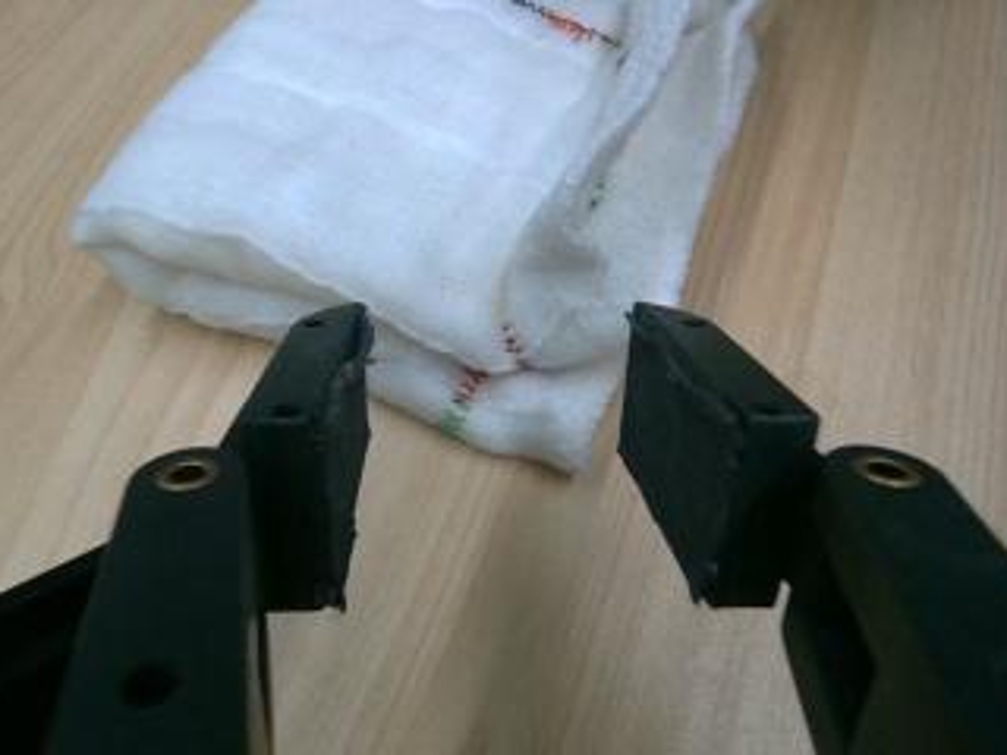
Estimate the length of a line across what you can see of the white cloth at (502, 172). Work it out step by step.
Physical span ≈ 12.4 cm
Edges: (214, 45), (686, 254)
Span in the image = √((686 - 214)² + (254 - 45)²) = 516 px
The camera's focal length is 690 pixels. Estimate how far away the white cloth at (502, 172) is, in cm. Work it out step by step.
Depth = focal length × physical span / span in the image = 690 × 12.4 / 516 = 16.6 cm
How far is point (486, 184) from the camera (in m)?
0.155
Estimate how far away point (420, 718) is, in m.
0.127
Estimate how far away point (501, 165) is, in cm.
15.8
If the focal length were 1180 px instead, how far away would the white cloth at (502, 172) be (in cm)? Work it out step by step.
Depth = focal length × physical span / span in the image = 1180 × 12.4 / 516 = 28.4 cm
